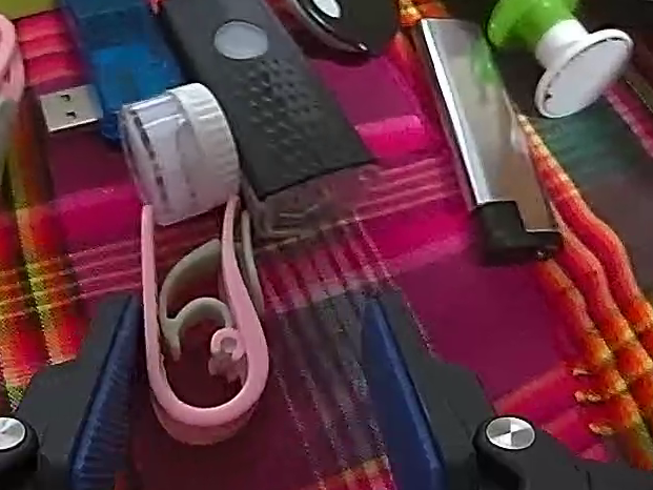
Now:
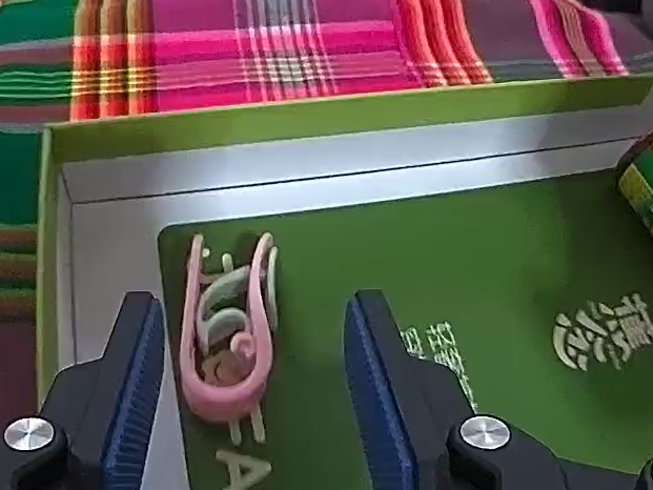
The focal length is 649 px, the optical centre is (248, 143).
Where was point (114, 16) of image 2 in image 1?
out of view
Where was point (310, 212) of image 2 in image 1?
out of view
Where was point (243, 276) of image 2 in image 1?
out of view
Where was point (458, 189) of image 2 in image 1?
out of view
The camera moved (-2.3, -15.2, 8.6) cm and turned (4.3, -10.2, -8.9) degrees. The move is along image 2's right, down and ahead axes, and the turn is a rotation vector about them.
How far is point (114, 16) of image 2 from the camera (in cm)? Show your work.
In image 1: out of view, so can't triangulate
Estimated depth ≈ 24.4 cm
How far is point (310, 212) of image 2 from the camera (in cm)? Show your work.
In image 1: out of view, so can't triangulate
Estimated depth ≈ 19.2 cm
